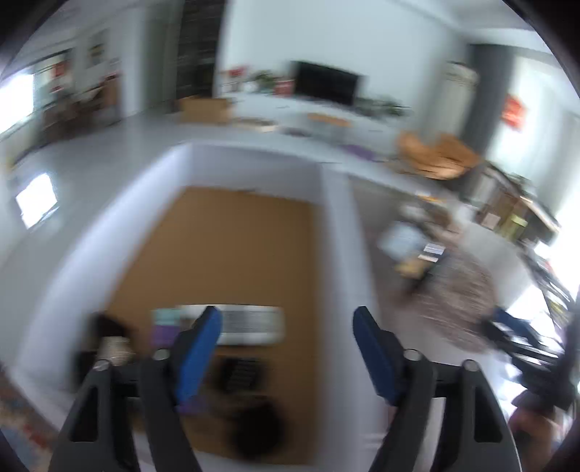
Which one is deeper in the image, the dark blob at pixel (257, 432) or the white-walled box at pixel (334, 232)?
The white-walled box

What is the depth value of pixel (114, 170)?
~153.6 cm

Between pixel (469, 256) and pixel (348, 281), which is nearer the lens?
Pixel (348, 281)

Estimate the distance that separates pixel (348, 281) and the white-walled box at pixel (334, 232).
~8.7 cm

